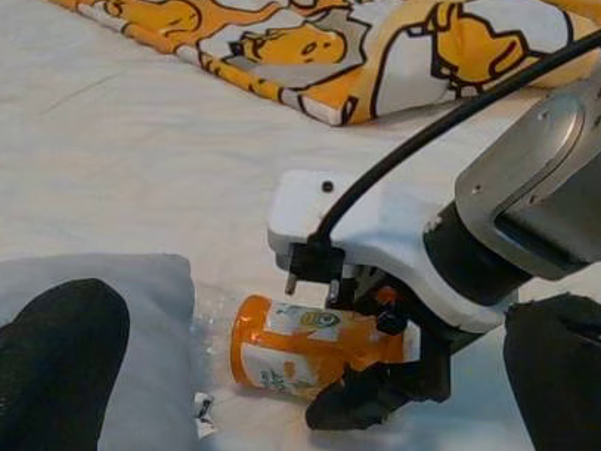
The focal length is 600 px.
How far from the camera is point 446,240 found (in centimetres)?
24.7

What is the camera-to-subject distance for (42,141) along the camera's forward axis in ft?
1.947

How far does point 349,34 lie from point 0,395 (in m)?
0.660

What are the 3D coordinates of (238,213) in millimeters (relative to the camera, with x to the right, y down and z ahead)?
(-50, -9, 485)

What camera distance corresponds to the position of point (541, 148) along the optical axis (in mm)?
213

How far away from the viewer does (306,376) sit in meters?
0.324

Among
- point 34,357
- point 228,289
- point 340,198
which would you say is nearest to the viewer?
point 34,357

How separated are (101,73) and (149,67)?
57 millimetres

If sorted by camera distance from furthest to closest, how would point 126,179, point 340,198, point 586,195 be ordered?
point 126,179 → point 340,198 → point 586,195

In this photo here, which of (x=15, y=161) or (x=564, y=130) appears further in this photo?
(x=15, y=161)

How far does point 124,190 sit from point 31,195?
0.084m

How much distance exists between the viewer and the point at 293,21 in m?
0.732

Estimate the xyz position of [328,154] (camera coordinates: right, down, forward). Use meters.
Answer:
(0.024, -0.061, 0.538)

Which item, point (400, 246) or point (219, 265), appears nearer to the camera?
point (400, 246)

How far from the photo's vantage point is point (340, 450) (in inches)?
12.80

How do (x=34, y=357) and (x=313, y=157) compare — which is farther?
(x=313, y=157)

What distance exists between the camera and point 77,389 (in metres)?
0.077

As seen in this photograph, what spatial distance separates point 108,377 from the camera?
91mm

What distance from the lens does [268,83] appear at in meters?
0.623

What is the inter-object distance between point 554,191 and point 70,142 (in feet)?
1.633

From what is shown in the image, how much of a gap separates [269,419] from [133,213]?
230 mm

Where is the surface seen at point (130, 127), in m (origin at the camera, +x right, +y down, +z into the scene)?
(-0.170, -0.097, 0.601)

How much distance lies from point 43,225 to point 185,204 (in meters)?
0.119
